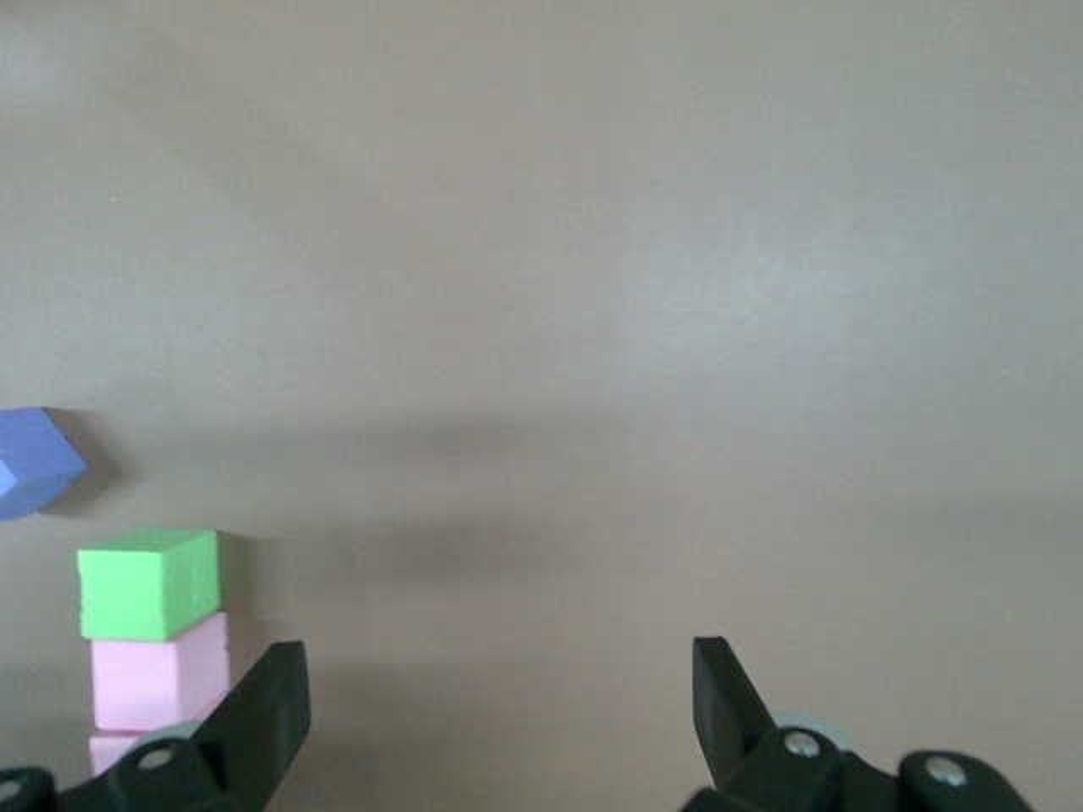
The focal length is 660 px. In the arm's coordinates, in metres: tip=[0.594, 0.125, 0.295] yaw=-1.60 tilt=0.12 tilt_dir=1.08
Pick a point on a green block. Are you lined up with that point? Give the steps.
Green block: pixel (149, 584)
Going straight down, the gripper lands at: (571, 467)
Gap right in the image ≈ -0.272 m
Gap up in the image ≈ -0.069 m
Image right, in the arm's axes = (cos(yaw), sin(yaw)) = (cos(-1.60), sin(-1.60)) = (-0.029, -1.000)
Image up, in the arm's axes = (-sin(yaw), cos(yaw)) = (1.000, -0.029)
Move = gap right × image right + gap up × image up = -0.272 × (-0.029, -1.000) + (-0.069) × (1.000, -0.029) = (-0.061, 0.274) m
Target = tip + move = (0.594, 0.125) + (-0.061, 0.274) = (0.533, 0.399) m
Length of the move = √((-0.061)² + 0.274²) = 0.281 m
Lined up (within 0.02 m)? 0.281 ≥ 0.02, so no
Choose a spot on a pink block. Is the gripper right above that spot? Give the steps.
Pink block: pixel (158, 679)
Going straight down, the gripper lands at: (571, 467)
Gap right in the image ≈ -0.270 m
Gap up in the image ≈ -0.133 m
Image right, in the arm's axes = (cos(yaw), sin(yaw)) = (cos(-1.60), sin(-1.60)) = (-0.029, -1.000)
Image up, in the arm's axes = (-sin(yaw), cos(yaw)) = (1.000, -0.029)
Move = gap right × image right + gap up × image up = -0.270 × (-0.029, -1.000) + (-0.133) × (1.000, -0.029) = (-0.125, 0.274) m
Target = tip + move = (0.594, 0.125) + (-0.125, 0.274) = (0.469, 0.399) m
Length of the move = √((-0.125)² + 0.274²) = 0.301 m
Lined up (within 0.02 m)? 0.301 ≥ 0.02, so no
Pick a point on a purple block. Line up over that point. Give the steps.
Purple block: pixel (34, 462)
Going straight down, the gripper lands at: (571, 467)
Gap right in the image ≈ -0.371 m
Gap up in the image ≈ 0.007 m
Image right, in the arm's axes = (cos(yaw), sin(yaw)) = (cos(-1.60), sin(-1.60)) = (-0.029, -1.000)
Image up, in the arm's axes = (-sin(yaw), cos(yaw)) = (1.000, -0.029)
Move = gap right × image right + gap up × image up = -0.371 × (-0.029, -1.000) + 0.007 × (1.000, -0.029) = (0.018, 0.371) m
Target = tip + move = (0.594, 0.125) + (0.018, 0.371) = (0.612, 0.496) m
Length of the move = √(0.018² + 0.371²) = 0.371 m
Lined up before moving (within 0.02 m)? 0.371 ≥ 0.02, so no
